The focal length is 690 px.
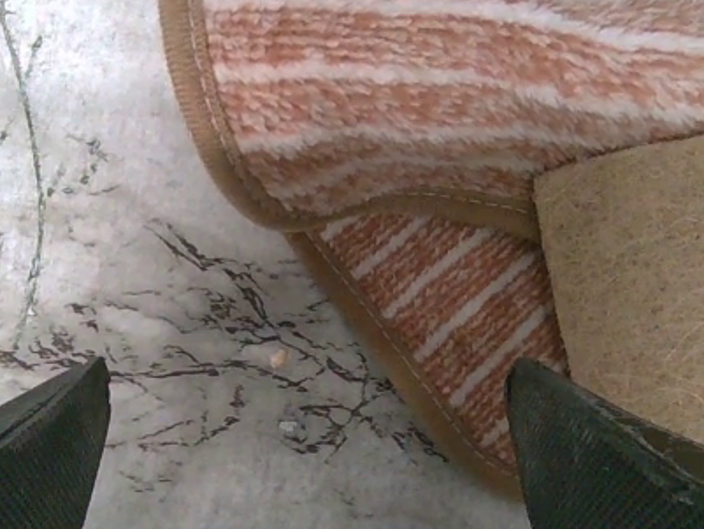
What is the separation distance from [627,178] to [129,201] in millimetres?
126

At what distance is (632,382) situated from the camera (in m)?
0.159

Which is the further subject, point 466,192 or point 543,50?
point 466,192

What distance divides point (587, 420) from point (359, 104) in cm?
7.3

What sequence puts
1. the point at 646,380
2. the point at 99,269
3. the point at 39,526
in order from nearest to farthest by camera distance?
the point at 39,526, the point at 646,380, the point at 99,269

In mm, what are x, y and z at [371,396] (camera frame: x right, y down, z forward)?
(5, 34, 178)

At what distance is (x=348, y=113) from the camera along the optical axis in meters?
0.139

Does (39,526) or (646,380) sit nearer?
(39,526)

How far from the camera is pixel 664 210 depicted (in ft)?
0.512

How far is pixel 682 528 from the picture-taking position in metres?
0.077

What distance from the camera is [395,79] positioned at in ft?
0.453

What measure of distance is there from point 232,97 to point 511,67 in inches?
2.24

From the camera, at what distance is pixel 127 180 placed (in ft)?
0.618

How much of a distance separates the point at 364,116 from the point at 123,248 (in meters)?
0.080

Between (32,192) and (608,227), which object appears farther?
(32,192)

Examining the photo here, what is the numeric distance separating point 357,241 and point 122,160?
0.069m

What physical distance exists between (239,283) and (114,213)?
0.039 metres

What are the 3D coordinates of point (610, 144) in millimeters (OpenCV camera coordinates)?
(59, -27, 161)

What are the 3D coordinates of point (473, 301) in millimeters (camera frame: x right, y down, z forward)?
(30, 9, 173)

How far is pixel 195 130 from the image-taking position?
0.134 metres

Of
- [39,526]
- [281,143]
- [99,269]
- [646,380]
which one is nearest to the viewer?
[39,526]

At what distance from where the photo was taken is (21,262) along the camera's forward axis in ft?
0.587

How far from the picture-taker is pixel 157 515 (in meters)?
0.164
